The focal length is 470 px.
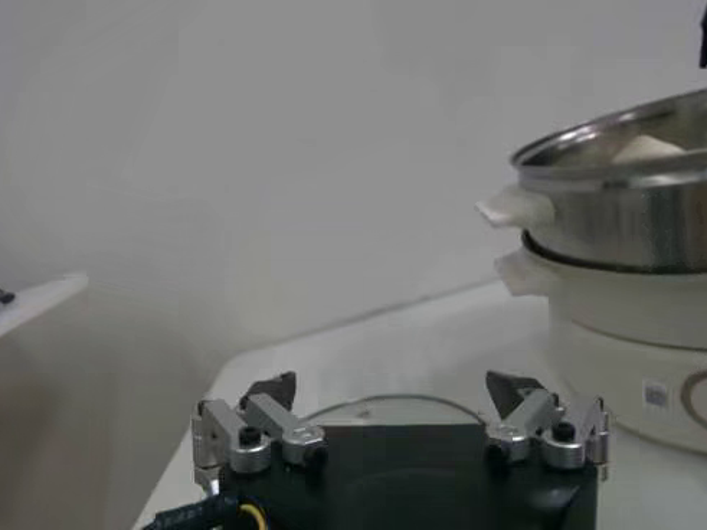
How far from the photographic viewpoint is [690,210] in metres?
0.266

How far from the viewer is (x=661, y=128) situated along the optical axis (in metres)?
0.472

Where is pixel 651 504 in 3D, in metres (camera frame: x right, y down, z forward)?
(0.198, 0.159, 0.304)

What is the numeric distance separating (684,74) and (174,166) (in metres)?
0.747

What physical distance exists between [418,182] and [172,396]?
53.7 cm

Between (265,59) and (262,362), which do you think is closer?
(265,59)

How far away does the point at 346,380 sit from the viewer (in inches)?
23.07

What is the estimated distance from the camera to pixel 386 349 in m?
0.633

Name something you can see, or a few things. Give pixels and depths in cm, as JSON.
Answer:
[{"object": "steamer", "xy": [680, 187], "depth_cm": 26.4}]

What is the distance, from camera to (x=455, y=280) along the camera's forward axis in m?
0.746

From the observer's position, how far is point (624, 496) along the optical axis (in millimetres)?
316

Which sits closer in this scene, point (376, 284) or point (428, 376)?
point (428, 376)

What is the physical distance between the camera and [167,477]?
1.671ft

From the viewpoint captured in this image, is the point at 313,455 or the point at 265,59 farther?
the point at 265,59

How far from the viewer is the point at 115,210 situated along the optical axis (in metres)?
0.709

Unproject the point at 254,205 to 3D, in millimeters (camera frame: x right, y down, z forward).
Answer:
(-147, -89, 711)

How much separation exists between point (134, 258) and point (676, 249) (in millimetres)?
697

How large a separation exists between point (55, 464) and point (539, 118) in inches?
38.71
